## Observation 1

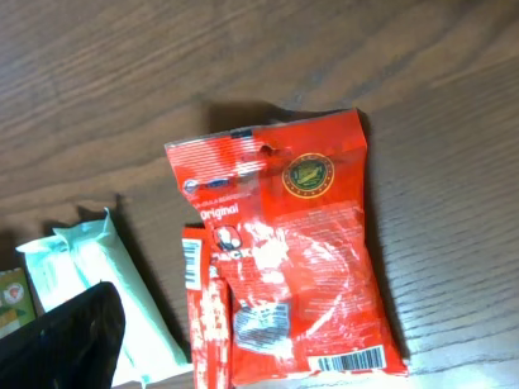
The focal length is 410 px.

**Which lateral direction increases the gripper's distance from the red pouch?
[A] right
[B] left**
A

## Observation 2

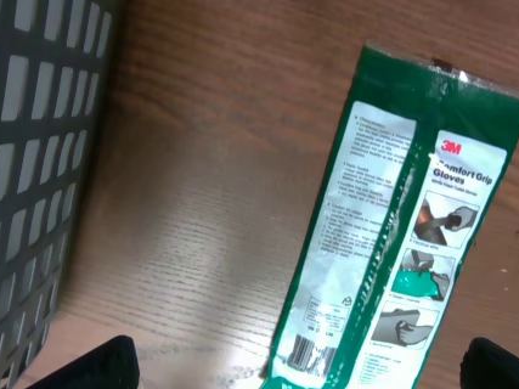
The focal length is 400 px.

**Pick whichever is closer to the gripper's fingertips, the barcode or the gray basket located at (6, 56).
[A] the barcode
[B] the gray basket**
B

